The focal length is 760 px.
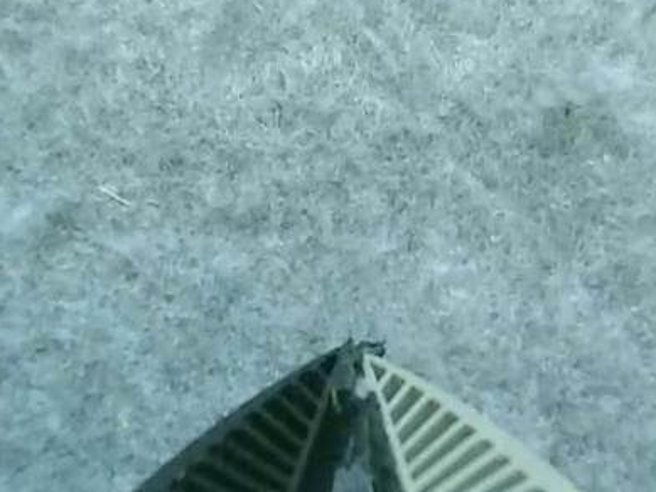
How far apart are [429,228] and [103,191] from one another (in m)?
0.062

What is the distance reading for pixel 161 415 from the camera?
143mm

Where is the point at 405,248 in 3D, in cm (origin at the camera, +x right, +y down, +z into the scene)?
(1.4, 0.0, 14.1)

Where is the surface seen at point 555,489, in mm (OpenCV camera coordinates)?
(27, 29, 89)

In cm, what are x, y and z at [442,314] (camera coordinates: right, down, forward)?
(2.1, 1.3, 13.9)

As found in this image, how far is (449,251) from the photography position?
140 mm

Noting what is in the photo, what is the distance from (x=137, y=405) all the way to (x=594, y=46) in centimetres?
10.9

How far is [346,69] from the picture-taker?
14.6 cm

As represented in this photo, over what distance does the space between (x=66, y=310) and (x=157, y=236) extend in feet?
0.071

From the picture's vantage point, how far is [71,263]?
0.148 metres

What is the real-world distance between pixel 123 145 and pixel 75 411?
50 millimetres

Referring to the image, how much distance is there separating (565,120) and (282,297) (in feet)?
0.206

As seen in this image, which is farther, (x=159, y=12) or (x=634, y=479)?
(x=159, y=12)

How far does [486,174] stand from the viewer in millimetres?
141

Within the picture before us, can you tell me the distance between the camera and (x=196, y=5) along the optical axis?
0.151 meters

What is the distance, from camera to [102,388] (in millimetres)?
145

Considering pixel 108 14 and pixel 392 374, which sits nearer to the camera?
pixel 392 374

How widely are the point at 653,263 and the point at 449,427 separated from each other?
2.24 inches

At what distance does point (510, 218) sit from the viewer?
0.139m

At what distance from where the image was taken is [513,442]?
0.326 feet
